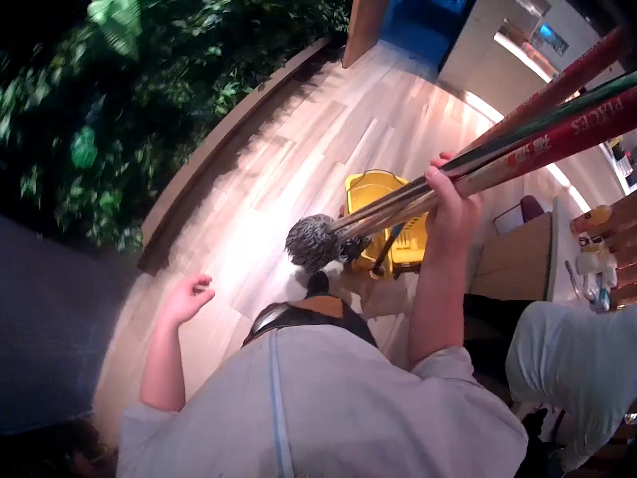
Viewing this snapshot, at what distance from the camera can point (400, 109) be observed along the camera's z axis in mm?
1999

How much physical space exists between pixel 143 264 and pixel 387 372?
1.63 metres

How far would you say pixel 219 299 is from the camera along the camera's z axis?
53.70 inches

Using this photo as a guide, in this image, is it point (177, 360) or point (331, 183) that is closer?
point (177, 360)

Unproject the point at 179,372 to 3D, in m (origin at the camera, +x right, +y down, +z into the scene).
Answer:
(-0.271, 0.263, 0.372)

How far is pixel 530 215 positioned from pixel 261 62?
2.08 m

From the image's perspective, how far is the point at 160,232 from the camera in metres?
1.34

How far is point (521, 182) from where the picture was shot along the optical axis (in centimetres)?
191.9

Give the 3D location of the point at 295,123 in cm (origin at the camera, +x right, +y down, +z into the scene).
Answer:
(-19.1, -95.6, 186.9)

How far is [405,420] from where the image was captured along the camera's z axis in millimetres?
160

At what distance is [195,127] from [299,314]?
1.05m

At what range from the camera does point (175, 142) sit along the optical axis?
3.138 feet

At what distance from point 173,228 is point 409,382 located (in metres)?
1.62

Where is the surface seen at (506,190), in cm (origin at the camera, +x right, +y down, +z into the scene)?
(177.6, -45.6, 178.2)

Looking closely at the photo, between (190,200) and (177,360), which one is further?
(190,200)

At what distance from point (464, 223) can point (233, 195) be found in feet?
5.16

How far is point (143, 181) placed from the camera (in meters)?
0.88

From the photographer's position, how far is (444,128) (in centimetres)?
187.6

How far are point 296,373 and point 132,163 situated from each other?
1011 millimetres

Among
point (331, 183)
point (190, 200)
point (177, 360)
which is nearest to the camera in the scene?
point (177, 360)

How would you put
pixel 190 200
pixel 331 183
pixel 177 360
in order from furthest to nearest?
pixel 331 183 > pixel 190 200 > pixel 177 360

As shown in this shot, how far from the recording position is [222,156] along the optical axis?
1596mm
